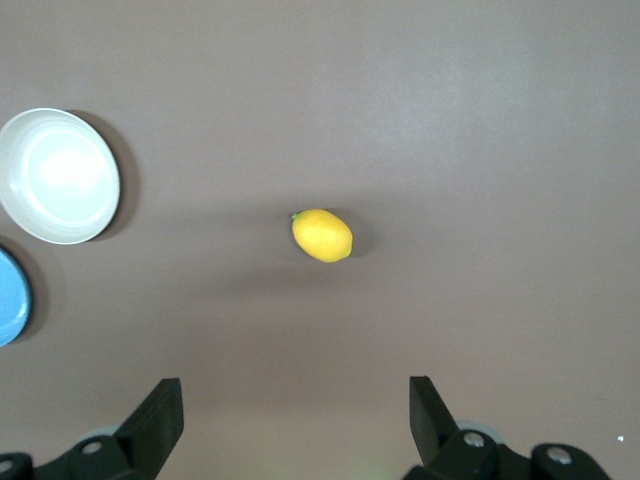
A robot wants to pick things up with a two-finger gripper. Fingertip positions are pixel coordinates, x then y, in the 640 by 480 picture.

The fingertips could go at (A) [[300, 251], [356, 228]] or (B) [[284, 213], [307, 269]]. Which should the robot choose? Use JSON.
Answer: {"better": "A", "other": "slips"}

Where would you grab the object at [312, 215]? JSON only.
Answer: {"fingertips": [[291, 237], [355, 231]]}

